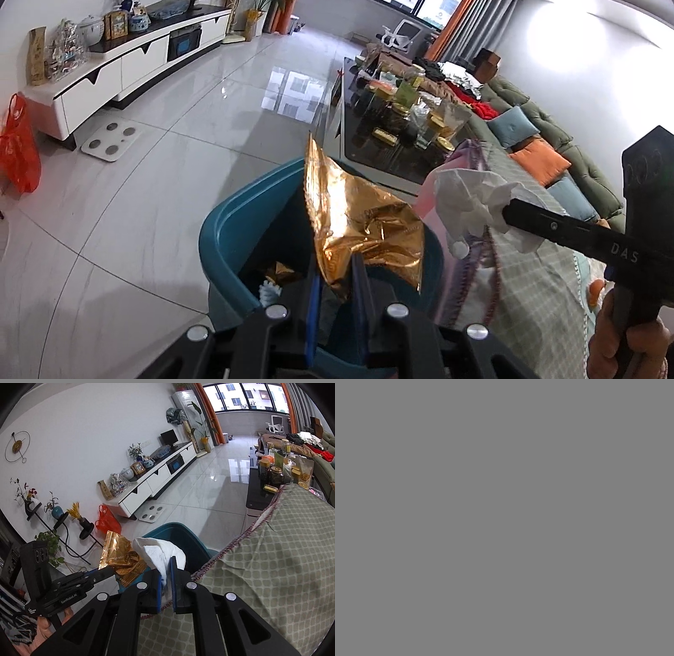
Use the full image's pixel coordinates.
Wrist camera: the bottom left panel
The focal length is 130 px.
**Question:** what is distance of the white crumpled tissue at (161, 551) to the camera
Roughly is fine.
**Answer:** I'd estimate 13 cm.

**Question:** From this vantage point, how far off is the wrapper at (119, 553)? Roughly is fine.
**Answer:** The camera is 22 cm from the wrapper at (119, 553).

**Question:** Along the optical axis, what's the offset from the spot at pixel (168, 446) to the spot at pixel (209, 451)? Roughly is fine.
**Answer:** by 47 cm

**Question:** Distance from camera to the spot at pixel (272, 556): does it exceed 20 cm? Answer yes or no.
**Answer:** No.

**Question:** Does the spot at pixel (92, 566) or the spot at pixel (192, 460) sit farther from the camera?
**Answer:** It would be the spot at pixel (192, 460).

**Question:** distance camera the spot at pixel (111, 463)
Roughly is fine.
**Answer:** Roughly 139 cm from the viewpoint.

